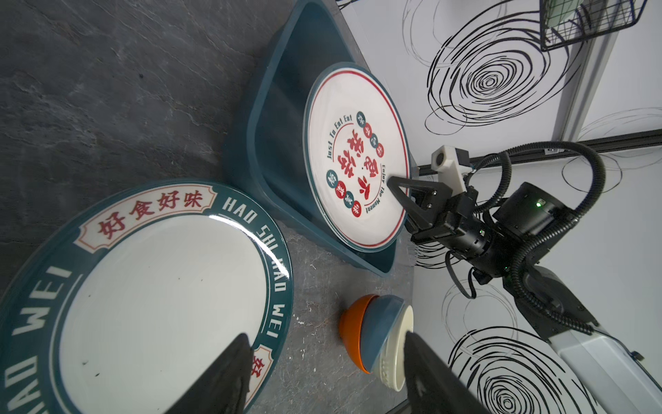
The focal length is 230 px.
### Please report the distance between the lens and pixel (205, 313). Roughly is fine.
205mm

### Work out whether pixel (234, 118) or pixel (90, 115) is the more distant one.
pixel (234, 118)

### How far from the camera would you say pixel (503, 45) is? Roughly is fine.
504mm

